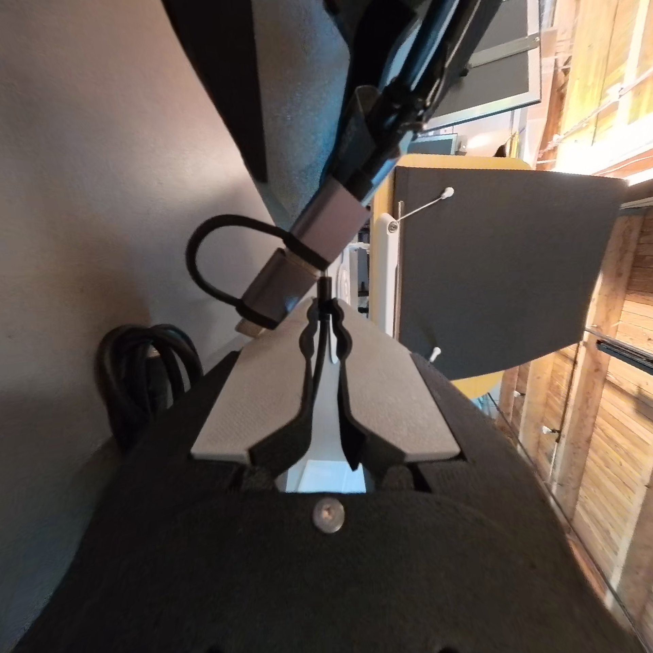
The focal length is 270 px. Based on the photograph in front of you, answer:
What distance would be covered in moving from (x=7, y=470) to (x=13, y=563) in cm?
2.7

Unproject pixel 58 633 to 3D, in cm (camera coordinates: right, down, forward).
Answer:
(-3.9, 4.5, 4.0)

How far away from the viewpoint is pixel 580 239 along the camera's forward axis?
1.430 ft

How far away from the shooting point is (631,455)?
3153 millimetres

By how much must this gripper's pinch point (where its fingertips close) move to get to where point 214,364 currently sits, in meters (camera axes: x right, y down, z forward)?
(-0.065, 0.036, 0.006)

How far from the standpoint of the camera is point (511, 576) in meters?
0.043

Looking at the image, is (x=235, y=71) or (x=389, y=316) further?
(x=389, y=316)

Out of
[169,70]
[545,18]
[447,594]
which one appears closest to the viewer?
[447,594]

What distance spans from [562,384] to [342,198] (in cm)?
599.5

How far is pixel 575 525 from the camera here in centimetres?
402.8

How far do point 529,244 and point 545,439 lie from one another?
20.287ft

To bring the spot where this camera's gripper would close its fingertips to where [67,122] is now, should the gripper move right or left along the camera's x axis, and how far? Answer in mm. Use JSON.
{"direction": "left", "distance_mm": 81}

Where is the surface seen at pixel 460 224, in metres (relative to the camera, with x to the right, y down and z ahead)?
(0.168, -0.128, 0.343)

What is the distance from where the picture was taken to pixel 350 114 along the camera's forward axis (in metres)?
0.079

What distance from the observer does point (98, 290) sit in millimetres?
97

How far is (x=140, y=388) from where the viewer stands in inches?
4.01

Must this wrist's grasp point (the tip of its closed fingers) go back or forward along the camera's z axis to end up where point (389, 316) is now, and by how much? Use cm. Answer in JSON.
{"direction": "forward", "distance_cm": 17.9}

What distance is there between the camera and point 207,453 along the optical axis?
0.209 feet

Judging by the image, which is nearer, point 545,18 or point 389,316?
point 389,316

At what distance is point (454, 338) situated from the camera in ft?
1.293

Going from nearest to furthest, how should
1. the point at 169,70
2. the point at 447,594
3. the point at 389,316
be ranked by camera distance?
the point at 447,594, the point at 169,70, the point at 389,316

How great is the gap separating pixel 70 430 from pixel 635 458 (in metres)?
4.911

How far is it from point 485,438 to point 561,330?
1.860 ft

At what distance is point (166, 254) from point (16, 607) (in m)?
0.122

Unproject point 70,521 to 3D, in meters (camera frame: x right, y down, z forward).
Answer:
(-0.084, 0.064, 0.090)

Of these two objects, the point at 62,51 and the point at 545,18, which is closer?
the point at 62,51

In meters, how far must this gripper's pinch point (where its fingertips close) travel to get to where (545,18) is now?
6.590
